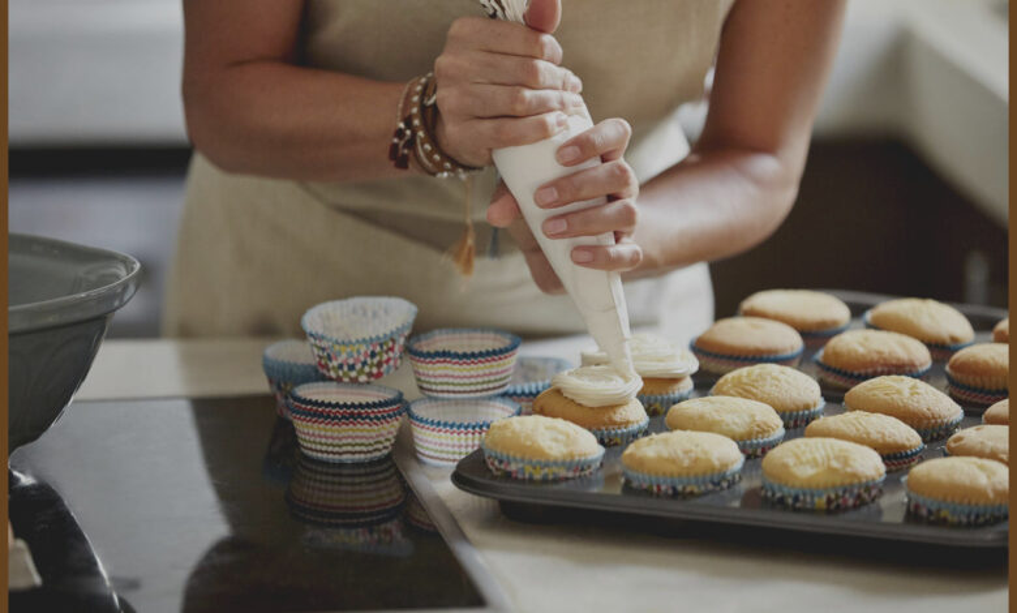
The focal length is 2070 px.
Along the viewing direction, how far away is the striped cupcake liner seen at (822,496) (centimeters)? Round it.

Around 115 centimeters.

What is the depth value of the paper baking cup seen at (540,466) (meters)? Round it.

Estimated at 1.18 meters.

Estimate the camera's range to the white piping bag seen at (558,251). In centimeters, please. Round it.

Looks like 128 centimeters.

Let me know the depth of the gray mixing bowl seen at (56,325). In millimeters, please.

Depth: 1184 millimeters.

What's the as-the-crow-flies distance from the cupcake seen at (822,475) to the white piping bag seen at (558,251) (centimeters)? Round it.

~23 centimeters

